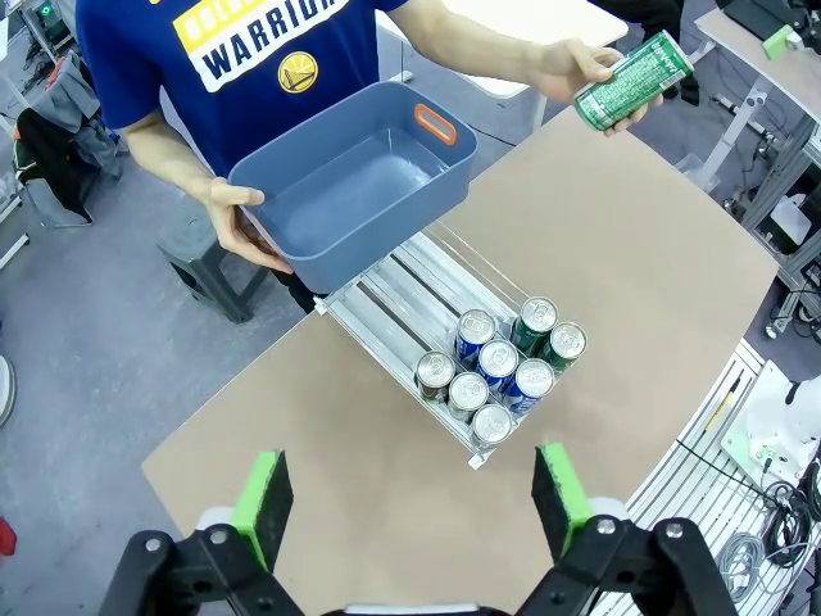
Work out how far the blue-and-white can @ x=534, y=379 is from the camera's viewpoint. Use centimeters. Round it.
58 cm

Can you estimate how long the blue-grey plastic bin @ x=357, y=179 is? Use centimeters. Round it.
29 cm

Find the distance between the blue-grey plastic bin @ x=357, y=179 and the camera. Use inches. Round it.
25 in

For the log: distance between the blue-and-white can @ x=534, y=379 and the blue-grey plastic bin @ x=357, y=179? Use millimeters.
368 mm

